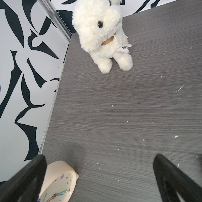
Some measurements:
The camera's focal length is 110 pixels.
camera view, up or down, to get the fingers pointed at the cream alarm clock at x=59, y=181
Down
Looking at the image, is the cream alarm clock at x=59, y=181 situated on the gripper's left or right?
Left
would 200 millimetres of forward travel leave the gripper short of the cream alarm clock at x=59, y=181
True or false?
False
